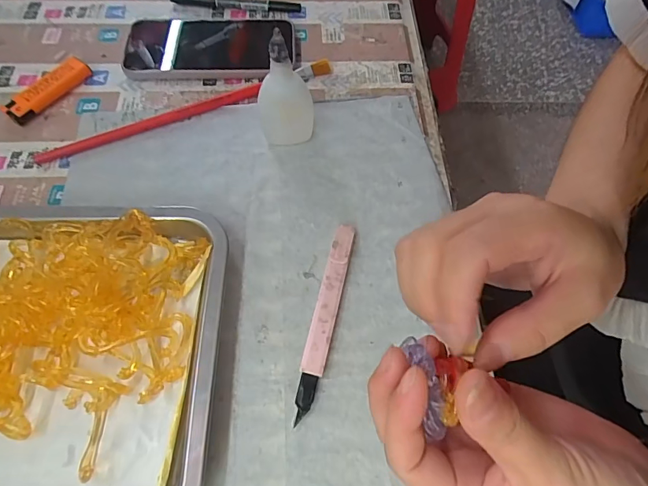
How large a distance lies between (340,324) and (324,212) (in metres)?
0.09

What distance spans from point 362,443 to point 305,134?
243 millimetres

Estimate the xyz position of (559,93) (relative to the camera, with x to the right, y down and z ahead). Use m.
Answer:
(0.863, -0.550, 1.512)

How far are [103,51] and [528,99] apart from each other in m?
1.48

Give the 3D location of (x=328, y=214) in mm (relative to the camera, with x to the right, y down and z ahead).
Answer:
(4, -23, 336)

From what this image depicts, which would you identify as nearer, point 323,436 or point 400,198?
point 323,436

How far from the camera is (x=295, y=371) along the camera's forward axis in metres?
0.28

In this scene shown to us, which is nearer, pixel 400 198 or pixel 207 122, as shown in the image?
pixel 400 198

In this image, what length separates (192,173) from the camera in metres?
0.36

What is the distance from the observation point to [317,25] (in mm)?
446

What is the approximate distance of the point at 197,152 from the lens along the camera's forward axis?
369mm

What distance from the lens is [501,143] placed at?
1.40m

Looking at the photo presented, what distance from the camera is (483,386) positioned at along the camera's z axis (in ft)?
0.44

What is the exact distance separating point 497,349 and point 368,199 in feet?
0.66

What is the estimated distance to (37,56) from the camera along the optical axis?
16.67 inches

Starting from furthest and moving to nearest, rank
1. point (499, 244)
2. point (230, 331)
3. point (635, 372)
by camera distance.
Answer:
point (230, 331) > point (635, 372) > point (499, 244)

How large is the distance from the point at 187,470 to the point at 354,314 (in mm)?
137

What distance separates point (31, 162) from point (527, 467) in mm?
410

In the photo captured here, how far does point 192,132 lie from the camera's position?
1.234 ft

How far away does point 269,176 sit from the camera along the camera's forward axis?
35.0 centimetres

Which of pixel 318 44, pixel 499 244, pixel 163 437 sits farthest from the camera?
pixel 318 44

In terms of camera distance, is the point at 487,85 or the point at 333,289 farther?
the point at 487,85

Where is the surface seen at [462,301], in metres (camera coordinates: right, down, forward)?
(0.050, 0.021, 0.151)
